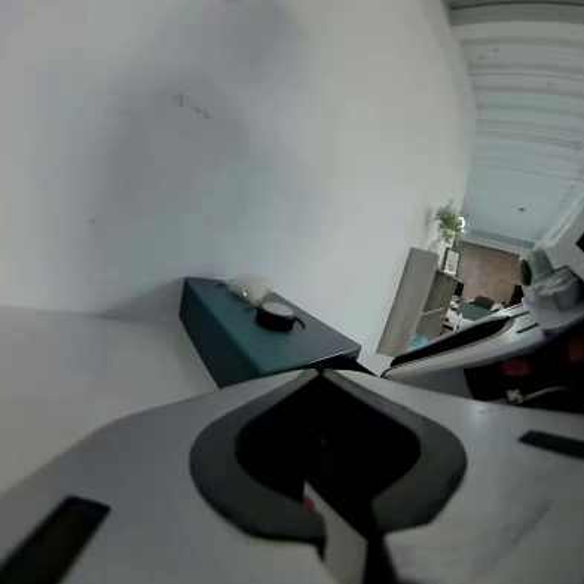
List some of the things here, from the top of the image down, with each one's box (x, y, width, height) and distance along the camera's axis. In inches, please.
- green potted plant: [434, 201, 31, 46], 36.0 in
- grey cabinet: [377, 248, 79, 107], 34.4 in
- black tape roll: [256, 302, 41, 29], 9.7 in

